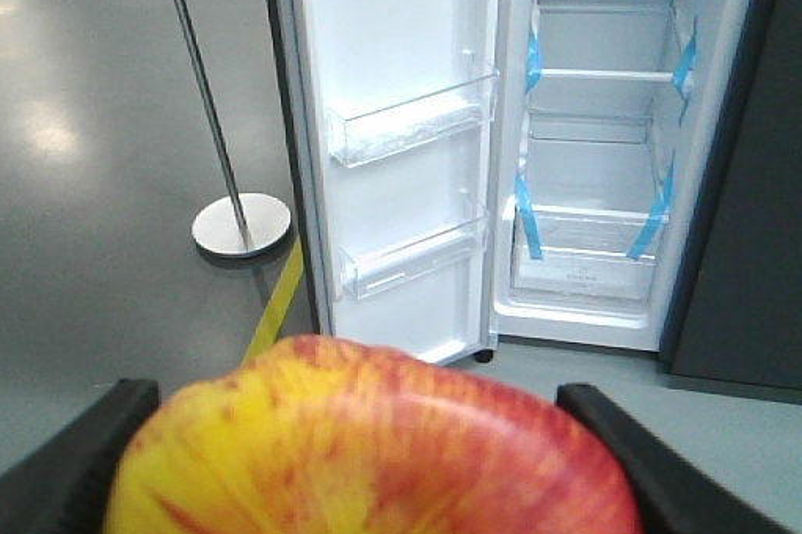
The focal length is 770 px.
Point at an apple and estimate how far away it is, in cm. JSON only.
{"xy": [336, 492], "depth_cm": 8.3}
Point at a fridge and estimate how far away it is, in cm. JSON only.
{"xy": [507, 63], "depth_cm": 125.2}
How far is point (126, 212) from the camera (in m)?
2.276
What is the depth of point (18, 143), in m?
2.633
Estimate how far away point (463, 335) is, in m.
1.626
